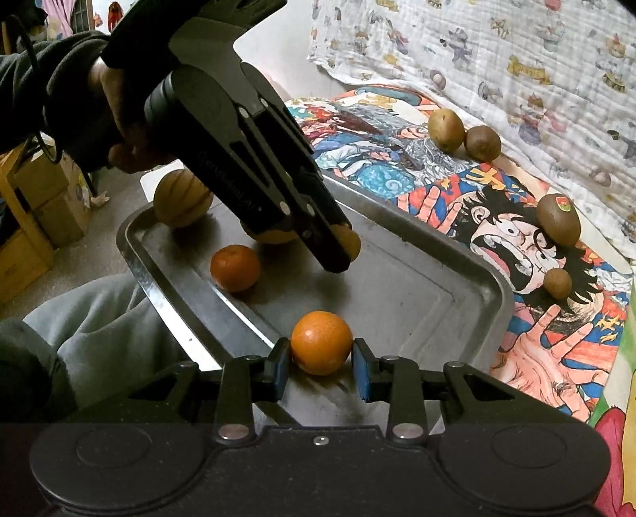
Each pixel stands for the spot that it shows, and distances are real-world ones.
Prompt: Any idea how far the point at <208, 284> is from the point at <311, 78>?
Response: The distance is about 78 cm.

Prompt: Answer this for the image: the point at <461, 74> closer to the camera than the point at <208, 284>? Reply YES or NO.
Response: NO.

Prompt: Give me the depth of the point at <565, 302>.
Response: Maybe 21 cm.

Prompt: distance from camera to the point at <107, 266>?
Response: The depth is 103 cm.

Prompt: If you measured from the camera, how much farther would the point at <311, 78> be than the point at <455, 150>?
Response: Approximately 36 cm.

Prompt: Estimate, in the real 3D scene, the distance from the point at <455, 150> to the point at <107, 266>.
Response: Close to 129 cm.

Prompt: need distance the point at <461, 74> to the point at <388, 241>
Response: Estimated: 37 cm.

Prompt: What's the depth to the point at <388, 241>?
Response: Roughly 25 cm.

